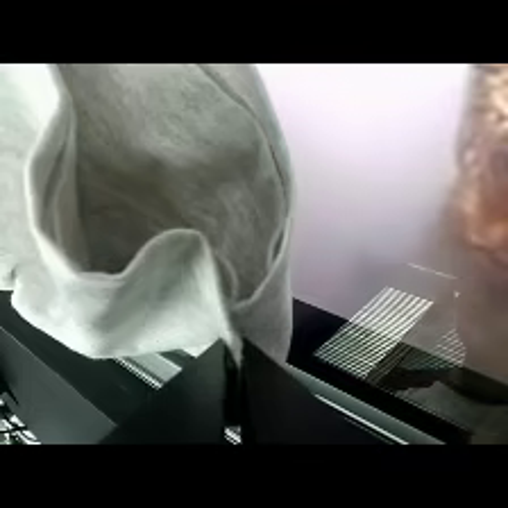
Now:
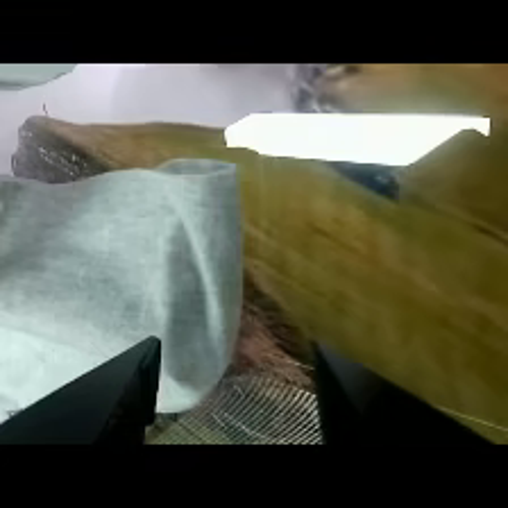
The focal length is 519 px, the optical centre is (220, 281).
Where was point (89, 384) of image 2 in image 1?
on the gripper
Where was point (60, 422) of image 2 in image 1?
on the gripper
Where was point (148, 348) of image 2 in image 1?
on the gripper
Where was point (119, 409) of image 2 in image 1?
on the gripper
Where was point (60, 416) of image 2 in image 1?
on the gripper
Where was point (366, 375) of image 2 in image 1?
on the gripper
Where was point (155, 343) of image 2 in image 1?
on the gripper
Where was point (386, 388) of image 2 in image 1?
on the gripper
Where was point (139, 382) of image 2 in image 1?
on the gripper
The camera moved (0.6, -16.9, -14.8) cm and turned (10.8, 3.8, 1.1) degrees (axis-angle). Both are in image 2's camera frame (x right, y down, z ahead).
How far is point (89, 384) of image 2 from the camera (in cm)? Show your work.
In image 1: it moves with the camera, so can't triangulate
Estimated depth ≈ 14.8 cm
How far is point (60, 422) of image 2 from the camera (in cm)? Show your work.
In image 1: it moves with the camera, so can't triangulate
Estimated depth ≈ 12.7 cm
